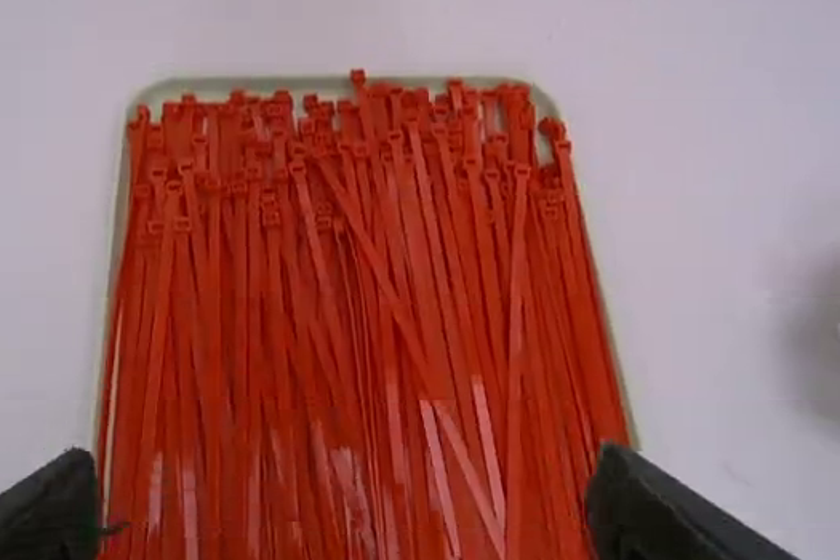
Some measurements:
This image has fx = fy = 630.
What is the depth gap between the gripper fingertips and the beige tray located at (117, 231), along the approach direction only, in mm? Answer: 237 mm
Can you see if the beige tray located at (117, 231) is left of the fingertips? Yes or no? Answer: Yes
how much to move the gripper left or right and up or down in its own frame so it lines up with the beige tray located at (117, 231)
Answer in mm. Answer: 121 mm left, 65 mm down
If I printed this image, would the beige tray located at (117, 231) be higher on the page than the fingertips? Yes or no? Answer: Yes
